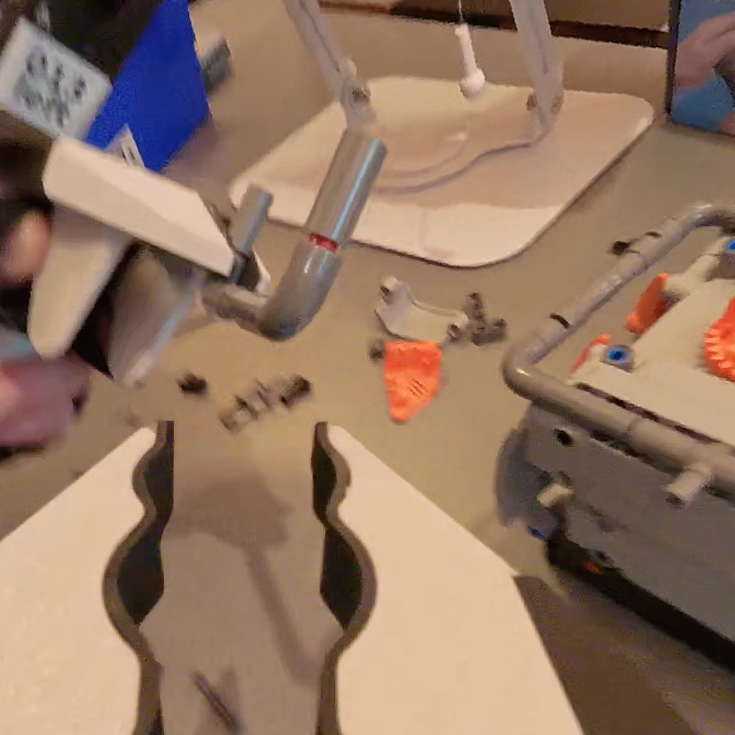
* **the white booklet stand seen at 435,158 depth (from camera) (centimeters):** 48
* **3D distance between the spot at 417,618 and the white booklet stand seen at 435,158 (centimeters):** 42
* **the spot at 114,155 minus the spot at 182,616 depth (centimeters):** 25
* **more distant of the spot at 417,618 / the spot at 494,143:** spot at 494,143
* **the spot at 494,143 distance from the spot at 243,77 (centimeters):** 30
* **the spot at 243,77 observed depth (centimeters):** 69
